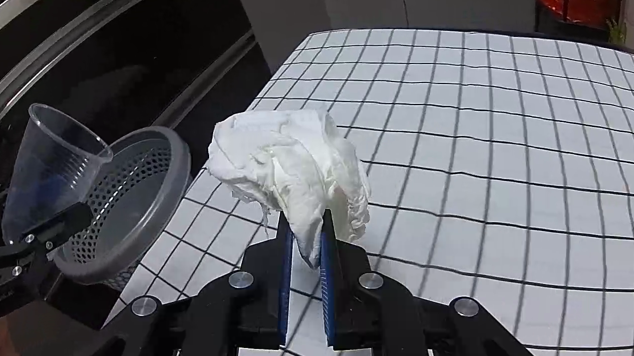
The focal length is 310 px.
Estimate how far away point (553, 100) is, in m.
0.27
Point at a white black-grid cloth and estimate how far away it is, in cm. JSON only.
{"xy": [536, 178], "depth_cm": 22.0}
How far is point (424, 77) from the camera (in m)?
0.37
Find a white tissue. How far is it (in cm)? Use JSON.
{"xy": [289, 162], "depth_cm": 13.9}
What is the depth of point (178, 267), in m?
0.27
